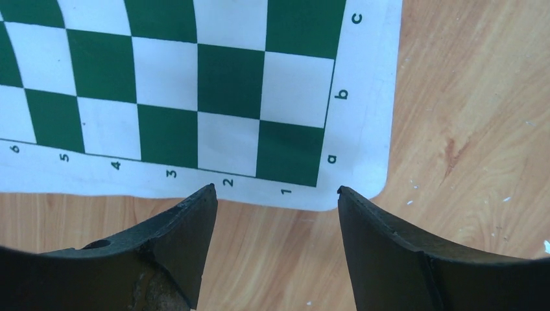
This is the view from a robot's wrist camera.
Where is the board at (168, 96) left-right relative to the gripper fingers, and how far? left 64 mm
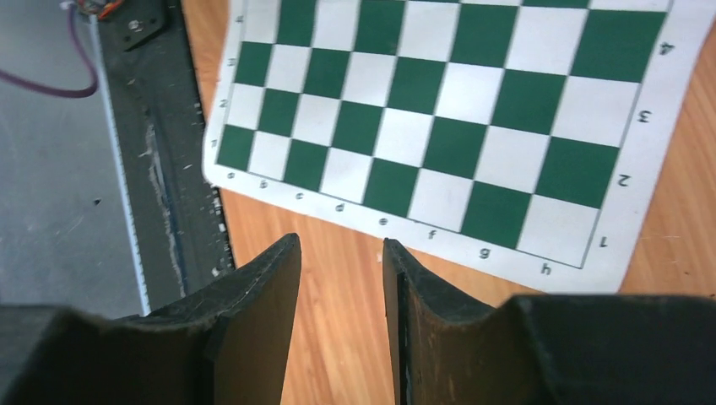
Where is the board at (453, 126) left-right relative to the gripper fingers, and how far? right 73 mm
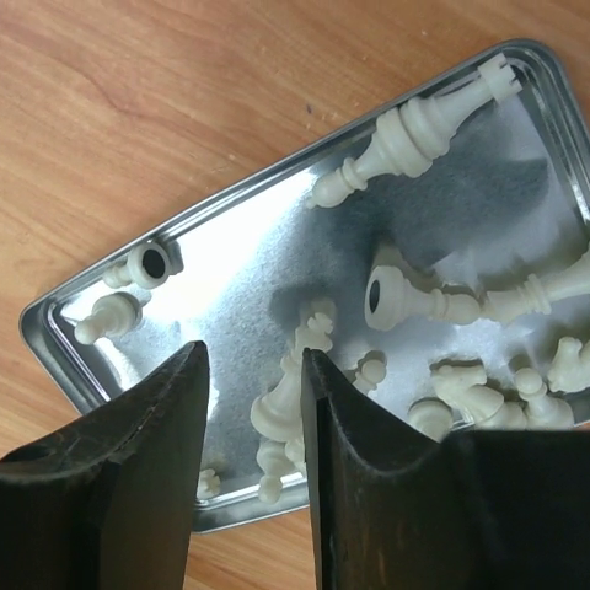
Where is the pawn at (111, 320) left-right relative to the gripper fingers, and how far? left 50 mm
